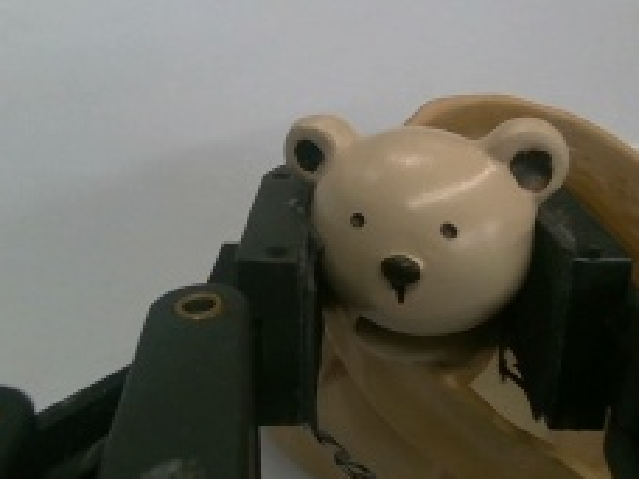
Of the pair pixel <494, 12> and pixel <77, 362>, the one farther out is pixel <494, 12>.
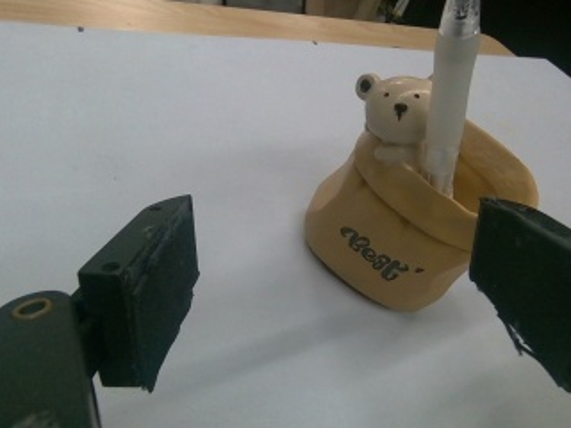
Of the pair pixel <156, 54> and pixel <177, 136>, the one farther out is pixel <156, 54>.
